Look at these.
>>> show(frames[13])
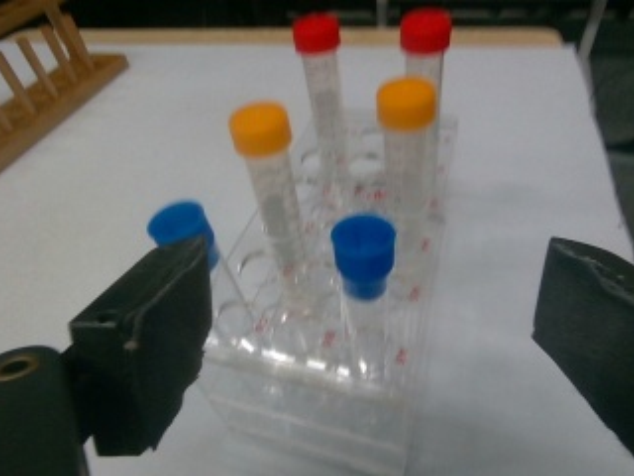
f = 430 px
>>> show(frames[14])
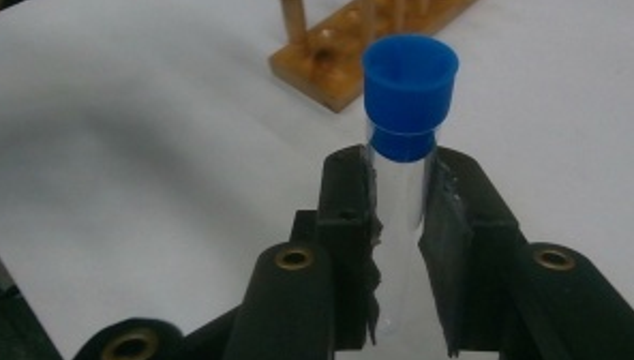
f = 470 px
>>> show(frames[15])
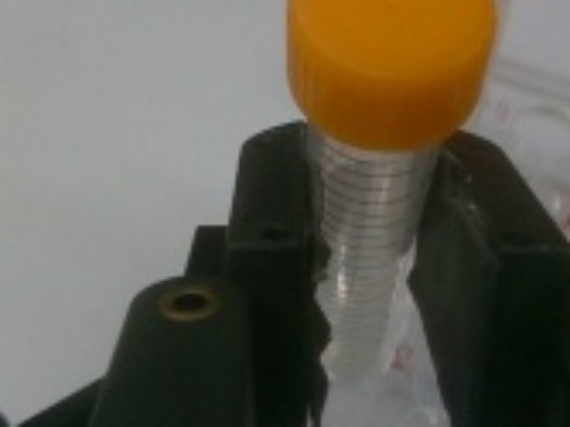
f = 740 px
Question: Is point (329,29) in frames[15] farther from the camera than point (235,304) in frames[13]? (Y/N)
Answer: N

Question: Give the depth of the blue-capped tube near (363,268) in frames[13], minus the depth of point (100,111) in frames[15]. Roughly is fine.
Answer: -171 millimetres

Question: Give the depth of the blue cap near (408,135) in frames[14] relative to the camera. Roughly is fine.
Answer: 70 millimetres

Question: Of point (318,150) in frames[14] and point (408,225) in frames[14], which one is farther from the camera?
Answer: Point (318,150) in frames[14]

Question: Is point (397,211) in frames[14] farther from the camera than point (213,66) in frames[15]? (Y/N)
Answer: N

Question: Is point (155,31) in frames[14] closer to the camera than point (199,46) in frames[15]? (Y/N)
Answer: N

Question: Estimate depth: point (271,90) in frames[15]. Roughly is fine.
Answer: 285 millimetres

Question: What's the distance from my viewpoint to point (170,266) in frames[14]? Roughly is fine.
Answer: 255 millimetres

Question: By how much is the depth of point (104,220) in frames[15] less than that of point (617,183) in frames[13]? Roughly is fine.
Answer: 878 millimetres

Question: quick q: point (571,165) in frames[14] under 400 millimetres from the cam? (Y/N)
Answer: Y

